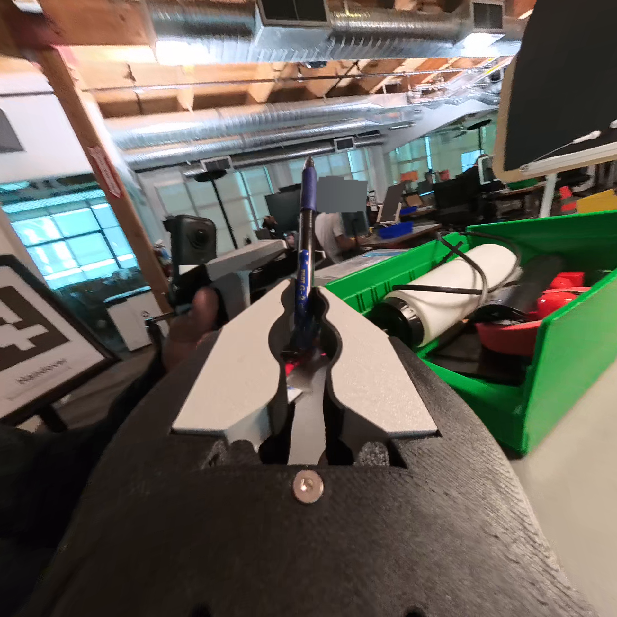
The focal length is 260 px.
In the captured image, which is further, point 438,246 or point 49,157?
point 49,157

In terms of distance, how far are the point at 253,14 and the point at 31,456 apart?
3142mm

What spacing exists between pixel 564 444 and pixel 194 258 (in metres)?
0.33

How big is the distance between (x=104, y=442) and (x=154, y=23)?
2921mm

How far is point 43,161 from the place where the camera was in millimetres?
3150

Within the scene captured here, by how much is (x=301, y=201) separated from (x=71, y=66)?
3.71 m

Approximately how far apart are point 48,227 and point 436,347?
5586mm

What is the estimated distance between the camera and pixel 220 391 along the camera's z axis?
73 mm

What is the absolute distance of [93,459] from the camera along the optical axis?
311mm

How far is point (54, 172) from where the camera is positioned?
3.21 m

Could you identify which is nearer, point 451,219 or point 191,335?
point 191,335

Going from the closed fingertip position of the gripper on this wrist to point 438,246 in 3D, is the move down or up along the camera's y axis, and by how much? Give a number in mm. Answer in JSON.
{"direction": "up", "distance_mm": 75}

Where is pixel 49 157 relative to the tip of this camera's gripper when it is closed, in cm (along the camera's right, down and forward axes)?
(-316.8, -182.5, 301.0)

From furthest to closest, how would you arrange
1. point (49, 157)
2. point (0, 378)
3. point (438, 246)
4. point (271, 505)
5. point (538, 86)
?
point (49, 157)
point (538, 86)
point (0, 378)
point (438, 246)
point (271, 505)

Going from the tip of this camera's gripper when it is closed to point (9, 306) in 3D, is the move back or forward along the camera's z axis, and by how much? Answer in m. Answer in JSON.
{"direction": "forward", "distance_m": 0.342}

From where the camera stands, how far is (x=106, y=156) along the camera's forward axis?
2.39 meters

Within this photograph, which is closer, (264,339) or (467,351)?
(264,339)

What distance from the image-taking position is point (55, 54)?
7.012ft

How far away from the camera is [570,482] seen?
14.8cm

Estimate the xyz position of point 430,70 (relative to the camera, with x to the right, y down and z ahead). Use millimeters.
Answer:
(2064, -4023, 4382)

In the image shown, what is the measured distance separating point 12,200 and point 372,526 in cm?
549.0

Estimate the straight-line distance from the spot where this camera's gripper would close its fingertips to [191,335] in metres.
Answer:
0.13

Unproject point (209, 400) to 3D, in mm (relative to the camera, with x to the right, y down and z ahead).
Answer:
(-27, 25, 71)

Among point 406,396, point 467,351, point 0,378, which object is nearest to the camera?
point 406,396

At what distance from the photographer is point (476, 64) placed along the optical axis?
469.9 cm

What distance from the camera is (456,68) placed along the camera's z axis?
466.5 cm

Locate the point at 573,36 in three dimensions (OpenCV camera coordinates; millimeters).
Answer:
(427, -439, 417)
